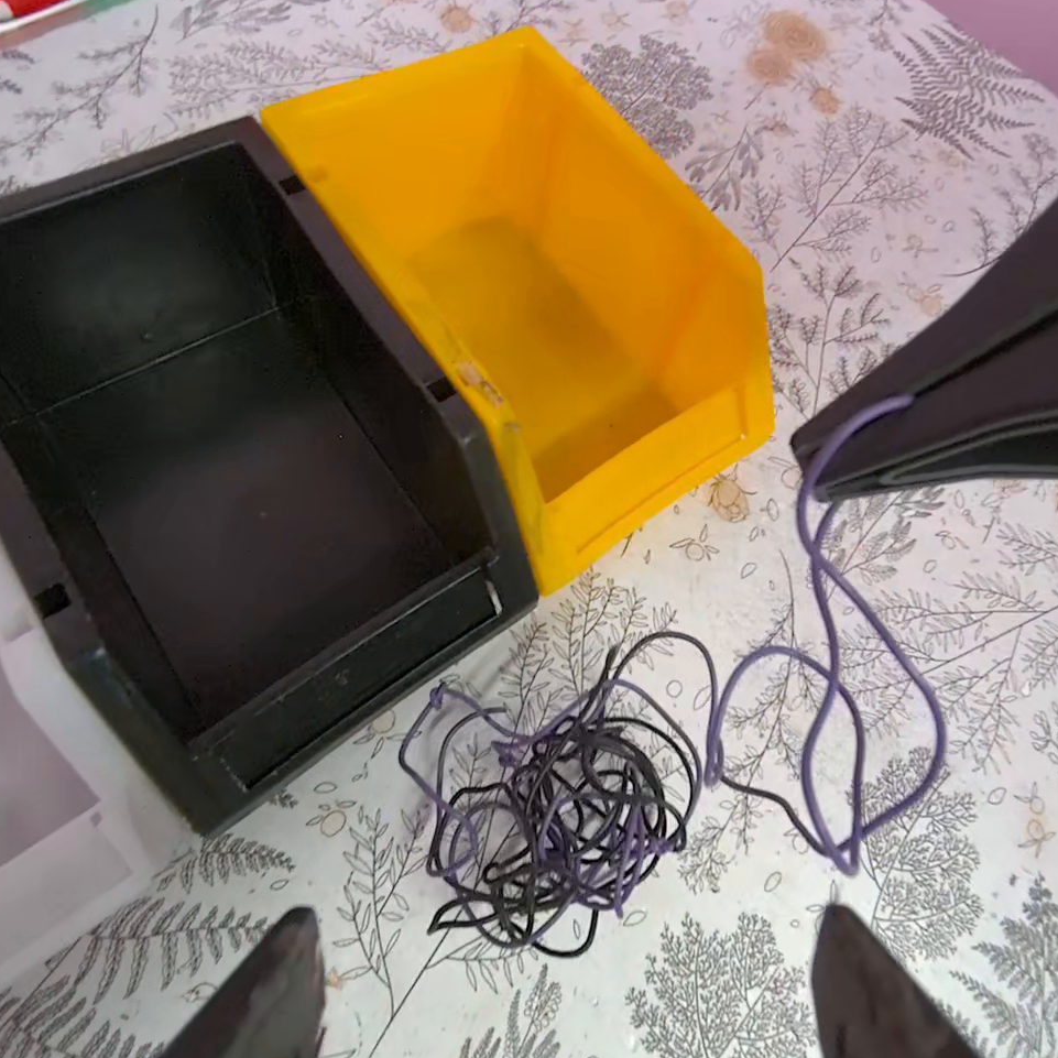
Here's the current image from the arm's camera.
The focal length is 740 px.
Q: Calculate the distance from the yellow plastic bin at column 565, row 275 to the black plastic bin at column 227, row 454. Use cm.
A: about 16.1 cm
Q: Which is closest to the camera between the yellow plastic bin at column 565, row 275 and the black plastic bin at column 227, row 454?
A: the black plastic bin
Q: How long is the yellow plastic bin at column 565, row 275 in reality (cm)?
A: about 18.0 cm
